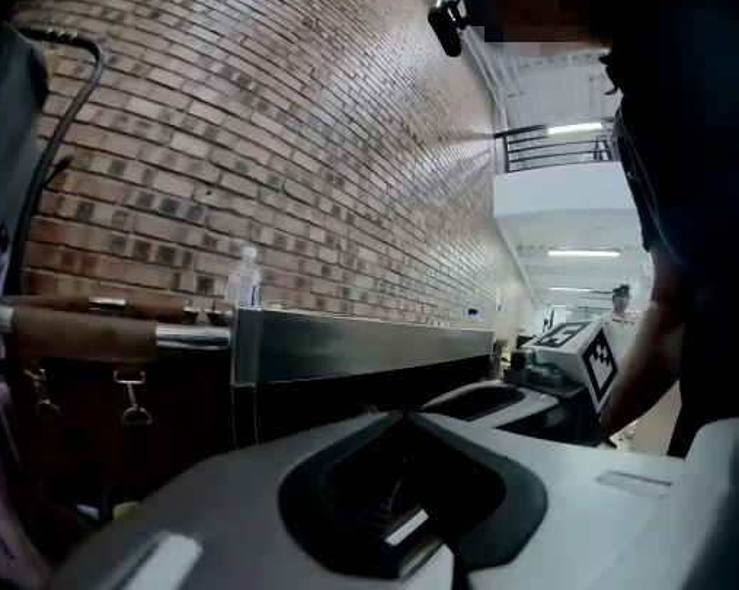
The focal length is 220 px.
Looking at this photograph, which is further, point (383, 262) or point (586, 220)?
point (586, 220)

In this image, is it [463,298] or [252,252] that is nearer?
[252,252]

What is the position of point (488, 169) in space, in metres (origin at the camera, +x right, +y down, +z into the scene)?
(1.402, -1.584, 2.272)

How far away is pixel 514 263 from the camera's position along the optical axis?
3478mm

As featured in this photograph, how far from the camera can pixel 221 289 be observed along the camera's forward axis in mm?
581

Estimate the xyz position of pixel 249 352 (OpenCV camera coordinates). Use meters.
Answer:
(-0.124, 0.057, 0.212)

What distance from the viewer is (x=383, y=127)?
1.004m

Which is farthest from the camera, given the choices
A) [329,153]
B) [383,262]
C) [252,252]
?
[383,262]

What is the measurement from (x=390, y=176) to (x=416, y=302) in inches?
28.10

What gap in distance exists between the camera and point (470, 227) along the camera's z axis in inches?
73.20

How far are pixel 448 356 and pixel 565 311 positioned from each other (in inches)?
232.30

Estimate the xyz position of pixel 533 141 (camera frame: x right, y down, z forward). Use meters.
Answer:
(2.230, -2.264, 2.273)

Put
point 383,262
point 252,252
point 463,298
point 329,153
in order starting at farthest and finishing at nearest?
point 463,298 → point 383,262 → point 329,153 → point 252,252

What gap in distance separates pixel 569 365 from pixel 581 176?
2.988 meters

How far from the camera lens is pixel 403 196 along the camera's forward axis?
3.750 ft

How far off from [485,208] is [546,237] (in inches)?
53.99

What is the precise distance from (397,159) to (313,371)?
120.0 centimetres

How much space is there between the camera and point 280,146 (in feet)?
2.186

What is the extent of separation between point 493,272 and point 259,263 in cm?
262.1

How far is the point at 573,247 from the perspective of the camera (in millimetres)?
2607

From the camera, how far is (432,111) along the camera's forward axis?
135.8cm

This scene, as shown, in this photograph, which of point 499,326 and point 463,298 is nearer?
point 463,298

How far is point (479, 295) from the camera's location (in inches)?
83.22
